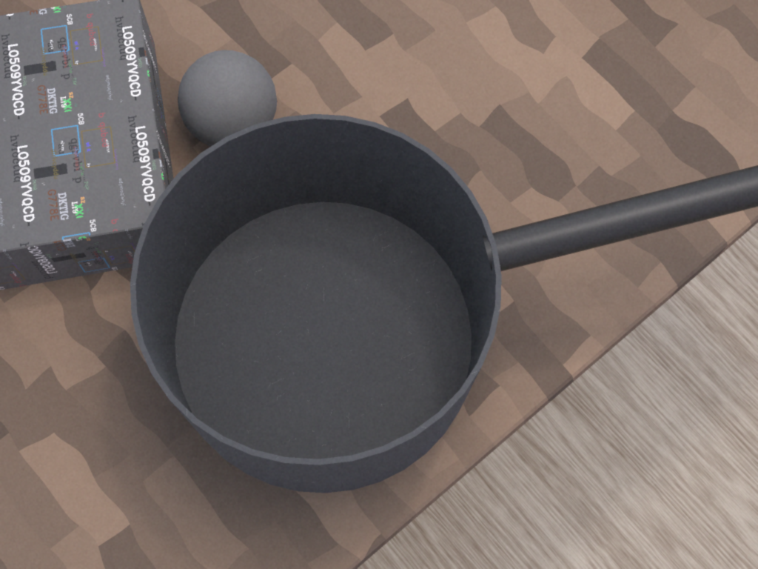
Measured from the camera, the pot at 345,292 is 27.8 inches away.
The point at 569,407 is at a depth of 57.9 inches.
In camera coordinates, the ball at 225,95 has a depth of 27.0 inches.
The distance from the camera to the point at 321,355 is 27.2 inches.
The range from the camera to the point at 541,133 is 29.5 inches.
The distance between the lens and the point at 48,140 is 26.6 inches.
Looking through the camera, the point at 407,330 is about 27.5 inches away.
